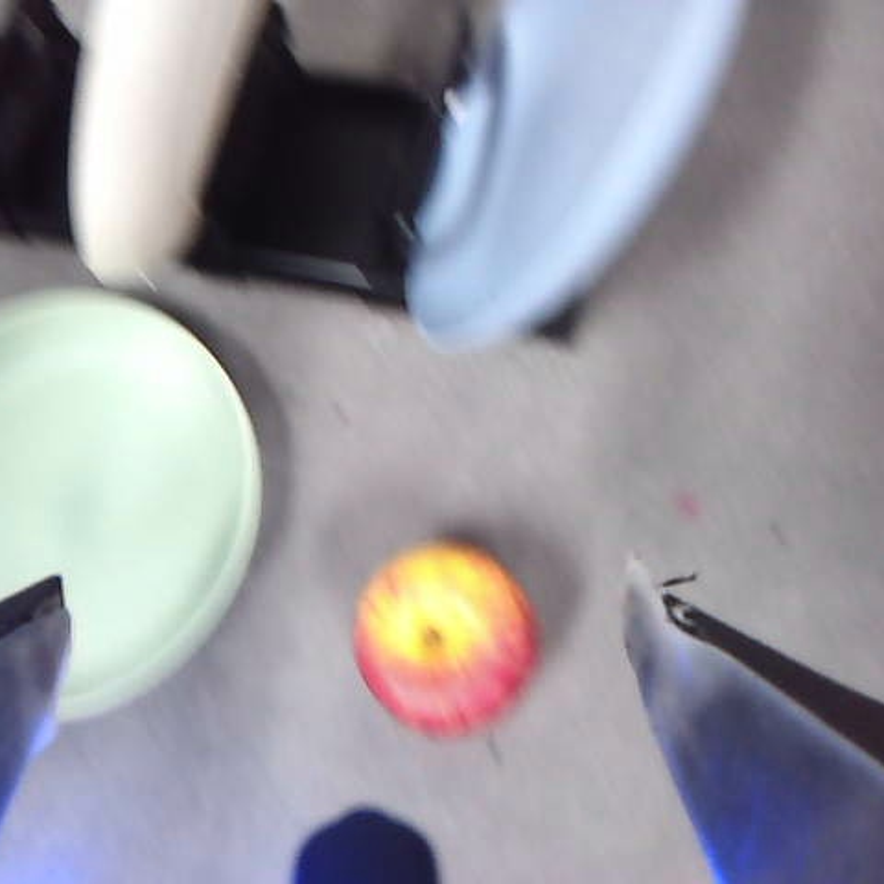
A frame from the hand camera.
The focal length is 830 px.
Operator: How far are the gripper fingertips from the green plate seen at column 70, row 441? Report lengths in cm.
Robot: Roughly 31.8 centimetres
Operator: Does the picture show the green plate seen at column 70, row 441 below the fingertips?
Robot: No
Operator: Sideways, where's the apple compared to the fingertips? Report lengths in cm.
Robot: Right: 3.4 centimetres
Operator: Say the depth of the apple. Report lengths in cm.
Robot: Roughly 30.3 centimetres
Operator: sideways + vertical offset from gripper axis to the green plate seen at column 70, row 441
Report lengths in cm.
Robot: Left: 14.1 centimetres and down: 8.0 centimetres
